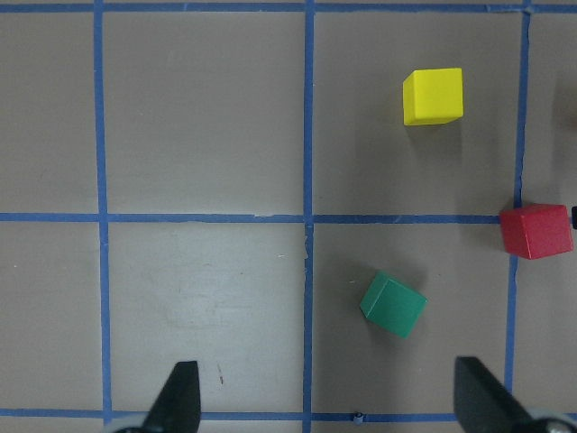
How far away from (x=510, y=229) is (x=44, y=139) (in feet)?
1.763

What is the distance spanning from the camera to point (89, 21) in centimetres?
47.0

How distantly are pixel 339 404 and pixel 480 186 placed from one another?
0.306 meters

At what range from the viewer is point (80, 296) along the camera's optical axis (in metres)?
0.493

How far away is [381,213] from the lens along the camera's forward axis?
19.07 inches

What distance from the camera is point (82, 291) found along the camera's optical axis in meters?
0.493

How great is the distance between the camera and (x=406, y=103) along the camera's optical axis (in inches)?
18.15

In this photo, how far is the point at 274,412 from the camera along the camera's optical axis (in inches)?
19.77

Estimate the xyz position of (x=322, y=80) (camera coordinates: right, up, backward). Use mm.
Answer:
(36, 156, -474)

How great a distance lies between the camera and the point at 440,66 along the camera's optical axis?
0.472m

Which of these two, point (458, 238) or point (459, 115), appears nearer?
point (459, 115)

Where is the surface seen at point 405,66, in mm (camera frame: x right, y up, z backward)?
(129, 172, -472)

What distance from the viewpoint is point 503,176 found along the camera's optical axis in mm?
481

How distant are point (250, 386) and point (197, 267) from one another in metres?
0.156

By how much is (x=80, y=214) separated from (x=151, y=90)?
0.165 metres

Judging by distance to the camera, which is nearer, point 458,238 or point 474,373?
point 474,373

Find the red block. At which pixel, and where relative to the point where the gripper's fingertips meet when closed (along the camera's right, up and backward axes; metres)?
(536,231), offset (0.244, 0.044, -0.275)

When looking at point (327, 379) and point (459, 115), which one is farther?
point (327, 379)
